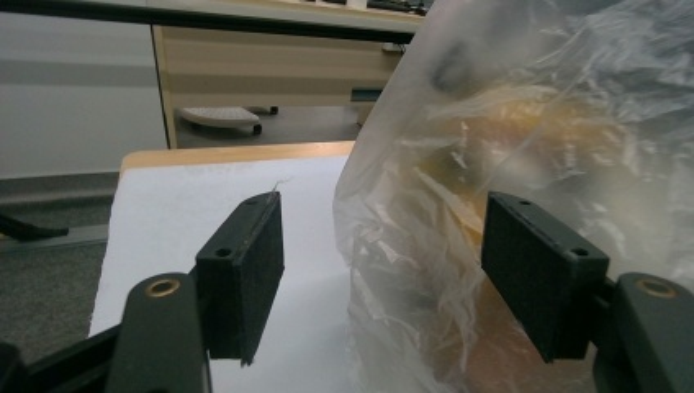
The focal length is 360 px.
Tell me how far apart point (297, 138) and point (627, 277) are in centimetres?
199.2

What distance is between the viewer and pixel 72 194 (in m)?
1.319

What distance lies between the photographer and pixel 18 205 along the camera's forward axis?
1224 millimetres

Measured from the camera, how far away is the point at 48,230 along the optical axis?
1112mm

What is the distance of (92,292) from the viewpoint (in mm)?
981

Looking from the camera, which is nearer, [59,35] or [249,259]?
[249,259]

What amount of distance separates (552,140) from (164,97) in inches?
57.16

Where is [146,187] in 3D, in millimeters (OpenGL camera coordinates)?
(-239, 11, -420)

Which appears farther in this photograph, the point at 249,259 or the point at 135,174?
the point at 135,174

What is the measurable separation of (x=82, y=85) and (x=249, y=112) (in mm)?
874

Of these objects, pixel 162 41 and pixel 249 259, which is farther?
pixel 162 41

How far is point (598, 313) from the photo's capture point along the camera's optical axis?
6.9cm

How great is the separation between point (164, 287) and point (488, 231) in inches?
3.42

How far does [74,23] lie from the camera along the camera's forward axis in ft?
3.593

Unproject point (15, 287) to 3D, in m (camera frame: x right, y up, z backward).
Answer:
(-0.905, -0.248, -0.962)

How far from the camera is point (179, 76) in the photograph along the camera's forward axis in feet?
4.351

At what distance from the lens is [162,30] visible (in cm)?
122.6
